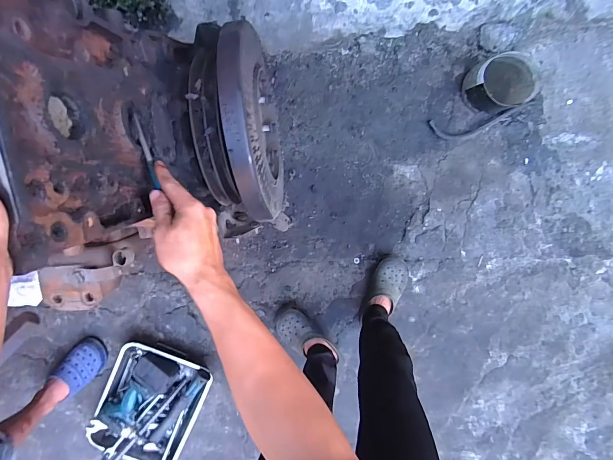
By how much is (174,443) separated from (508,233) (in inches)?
49.18

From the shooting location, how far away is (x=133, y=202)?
1.320ft

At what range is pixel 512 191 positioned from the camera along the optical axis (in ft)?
3.623

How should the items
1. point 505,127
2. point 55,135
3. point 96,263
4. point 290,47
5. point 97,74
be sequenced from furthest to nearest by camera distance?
point 505,127, point 290,47, point 96,263, point 97,74, point 55,135

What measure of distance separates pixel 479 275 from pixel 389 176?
1.443ft

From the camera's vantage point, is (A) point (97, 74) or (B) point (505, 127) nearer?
(A) point (97, 74)

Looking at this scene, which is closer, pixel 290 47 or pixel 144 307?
pixel 290 47

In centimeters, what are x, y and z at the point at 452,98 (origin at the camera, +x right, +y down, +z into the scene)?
(44.1, -39.7, 105.8)

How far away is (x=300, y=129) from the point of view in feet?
3.384

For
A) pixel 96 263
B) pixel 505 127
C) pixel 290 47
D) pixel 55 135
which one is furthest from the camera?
pixel 505 127

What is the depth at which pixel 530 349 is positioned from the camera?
1.181 metres

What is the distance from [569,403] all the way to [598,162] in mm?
808

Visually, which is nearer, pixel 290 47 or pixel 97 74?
pixel 97 74

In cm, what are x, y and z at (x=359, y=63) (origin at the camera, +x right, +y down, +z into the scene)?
(15.4, -48.1, 100.6)

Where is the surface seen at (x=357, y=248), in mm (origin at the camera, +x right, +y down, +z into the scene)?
(161, 59, 1109)

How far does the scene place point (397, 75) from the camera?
3.344 ft

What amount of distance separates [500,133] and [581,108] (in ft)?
0.838

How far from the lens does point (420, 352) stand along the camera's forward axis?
1.162m

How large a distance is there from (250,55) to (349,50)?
56.5 cm

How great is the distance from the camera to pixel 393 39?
0.984 m

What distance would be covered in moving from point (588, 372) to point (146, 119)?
149.9 centimetres

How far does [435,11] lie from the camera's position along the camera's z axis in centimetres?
94.9

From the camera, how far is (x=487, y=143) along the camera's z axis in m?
1.075
